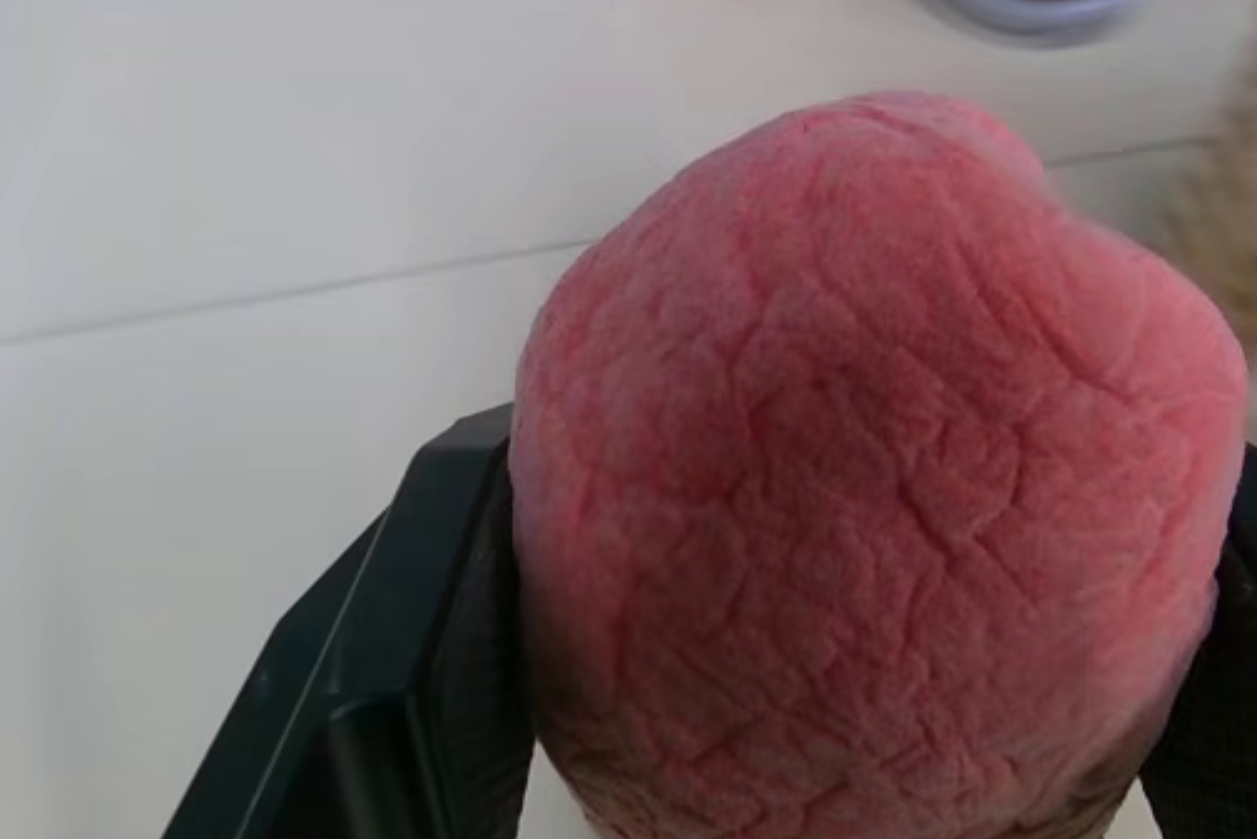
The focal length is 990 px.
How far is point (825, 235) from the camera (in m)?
0.067
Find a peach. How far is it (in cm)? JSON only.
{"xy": [877, 529], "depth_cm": 6.2}
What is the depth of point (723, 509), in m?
0.063
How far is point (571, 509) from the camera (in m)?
0.067
